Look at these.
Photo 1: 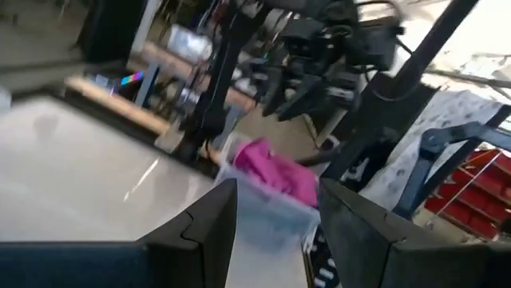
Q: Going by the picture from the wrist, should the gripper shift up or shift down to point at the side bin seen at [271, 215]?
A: Down
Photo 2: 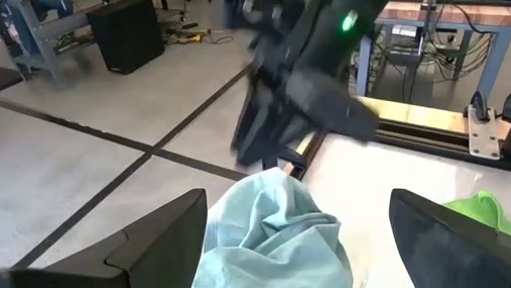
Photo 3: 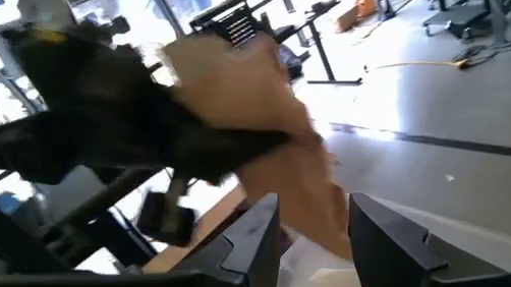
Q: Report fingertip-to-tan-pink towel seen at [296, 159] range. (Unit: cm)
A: 14.3cm
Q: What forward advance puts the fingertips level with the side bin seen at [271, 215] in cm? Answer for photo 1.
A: 33.6cm
